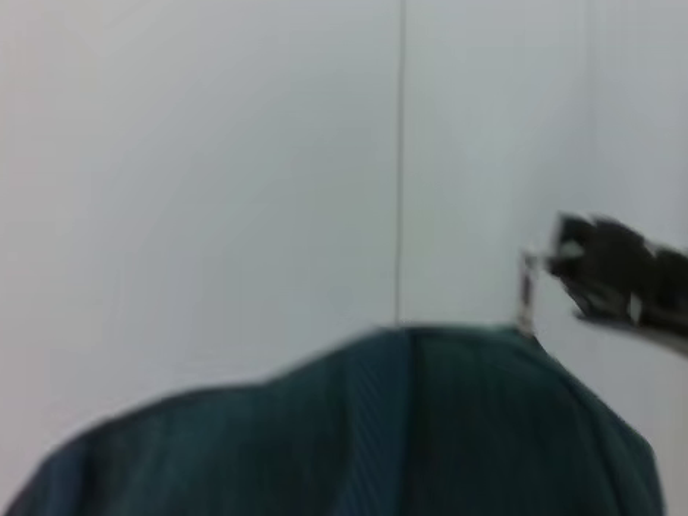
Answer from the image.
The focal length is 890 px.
the surface at (429,38) camera distance (m): 0.804
depth to the surface at (269,200) (m): 0.642
the surface at (153,197) depth value (m): 0.568
range to the surface at (138,28) (m): 0.569
lens-to-surface at (56,431) distance (m): 0.510
the surface at (280,258) range from camera (m): 0.647
lens-to-surface at (594,175) distance (m): 1.026
Euclidean distance the surface at (138,28) to the surface at (269,200) (m): 0.148
